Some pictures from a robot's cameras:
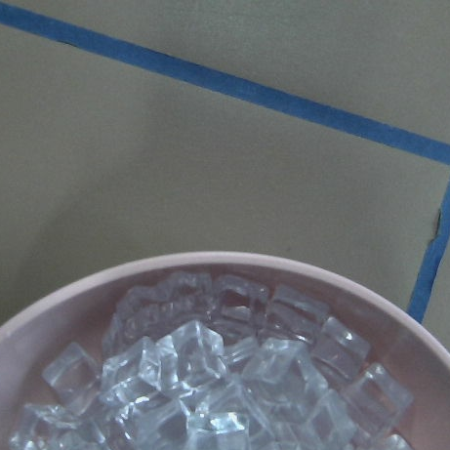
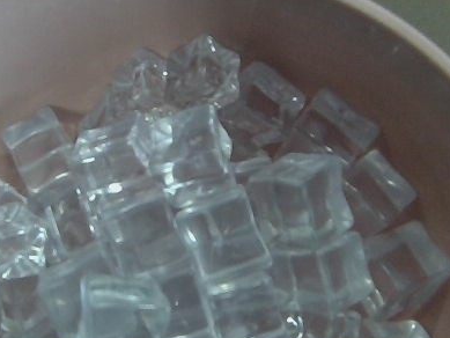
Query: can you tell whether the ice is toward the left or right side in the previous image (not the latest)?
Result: right
